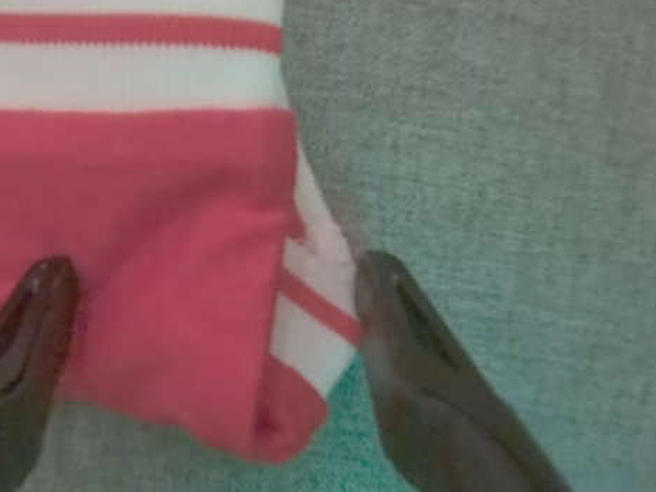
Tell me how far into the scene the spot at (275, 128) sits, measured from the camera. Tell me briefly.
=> The depth of the spot at (275, 128) is 3.6 inches.
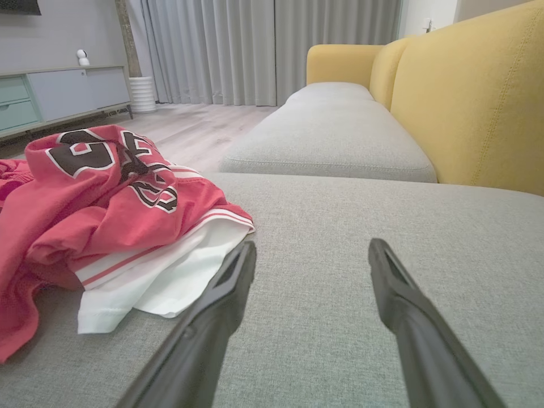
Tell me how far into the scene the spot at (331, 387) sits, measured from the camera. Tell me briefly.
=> The depth of the spot at (331, 387) is 6.4 inches.
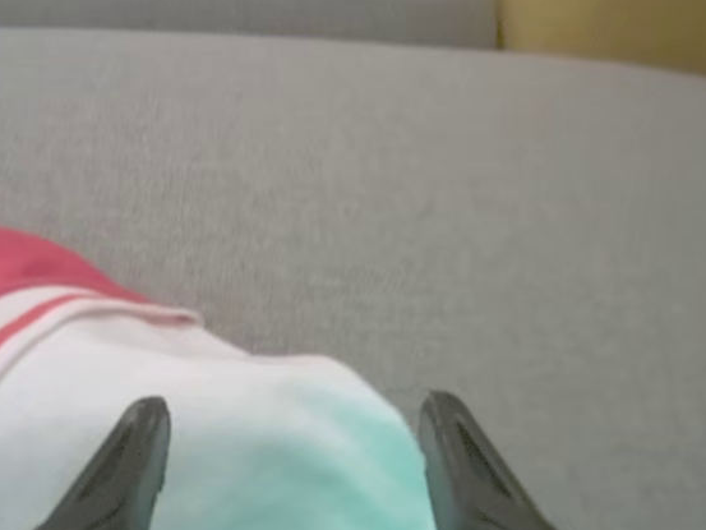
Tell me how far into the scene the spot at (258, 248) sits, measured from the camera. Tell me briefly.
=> The depth of the spot at (258, 248) is 9.2 inches.
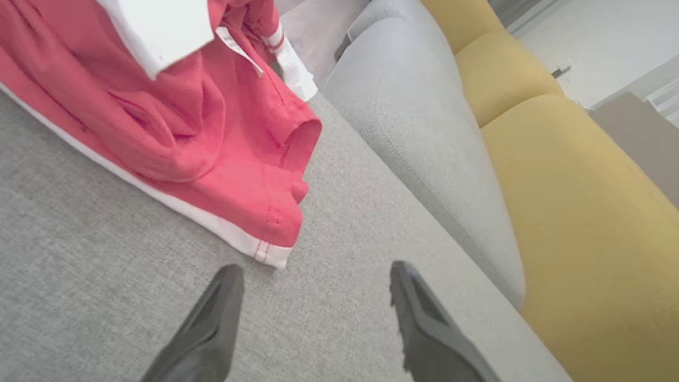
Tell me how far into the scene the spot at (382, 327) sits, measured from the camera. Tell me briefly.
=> The depth of the spot at (382, 327) is 9.6 inches.
